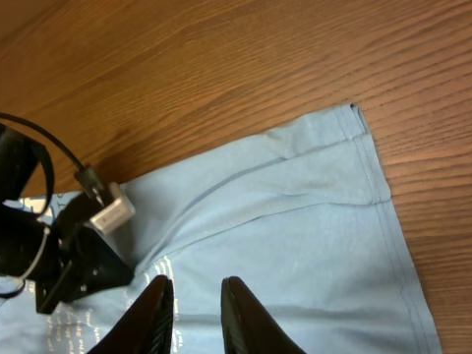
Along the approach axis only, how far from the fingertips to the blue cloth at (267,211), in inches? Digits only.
8.6

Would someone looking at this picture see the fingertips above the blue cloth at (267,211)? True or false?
false

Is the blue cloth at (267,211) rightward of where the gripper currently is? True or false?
true

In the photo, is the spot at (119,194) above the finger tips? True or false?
true

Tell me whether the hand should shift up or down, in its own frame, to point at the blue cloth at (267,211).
down

